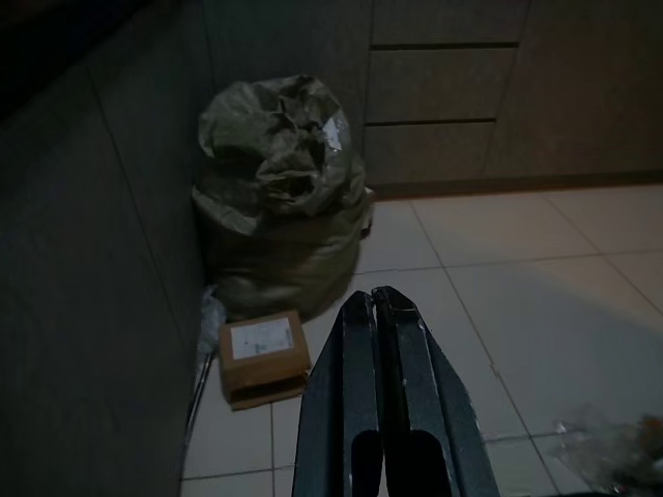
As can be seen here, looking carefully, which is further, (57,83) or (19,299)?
(57,83)

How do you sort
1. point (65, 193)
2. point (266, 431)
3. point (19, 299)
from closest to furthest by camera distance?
point (19, 299) → point (65, 193) → point (266, 431)

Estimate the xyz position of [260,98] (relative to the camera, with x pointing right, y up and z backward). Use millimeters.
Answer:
(-211, 419, -1191)

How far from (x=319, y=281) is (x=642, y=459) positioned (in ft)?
2.593

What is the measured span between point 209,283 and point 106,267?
629 mm

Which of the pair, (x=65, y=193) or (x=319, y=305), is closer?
(x=65, y=193)

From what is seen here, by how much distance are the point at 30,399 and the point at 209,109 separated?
0.868 m

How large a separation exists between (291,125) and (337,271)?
1.326ft

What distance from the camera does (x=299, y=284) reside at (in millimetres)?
1073

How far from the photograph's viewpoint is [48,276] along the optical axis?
403 mm

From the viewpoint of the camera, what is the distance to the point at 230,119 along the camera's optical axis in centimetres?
99.6

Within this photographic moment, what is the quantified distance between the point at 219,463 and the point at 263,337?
0.278 meters

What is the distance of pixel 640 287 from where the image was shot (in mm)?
1311

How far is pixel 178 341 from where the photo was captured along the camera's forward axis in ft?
2.822

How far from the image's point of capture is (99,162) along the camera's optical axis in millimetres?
536

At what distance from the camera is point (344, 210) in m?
1.091

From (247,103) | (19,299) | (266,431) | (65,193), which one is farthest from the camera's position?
(247,103)

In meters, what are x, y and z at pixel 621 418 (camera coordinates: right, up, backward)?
(0.650, -0.392, -0.956)

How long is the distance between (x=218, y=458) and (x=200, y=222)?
0.557 meters

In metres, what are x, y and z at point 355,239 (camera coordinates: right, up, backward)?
(0.058, 0.020, -1.186)

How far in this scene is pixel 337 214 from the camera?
107.5 cm

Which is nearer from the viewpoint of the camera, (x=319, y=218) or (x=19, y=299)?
(x=19, y=299)

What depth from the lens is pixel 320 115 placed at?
1.163m
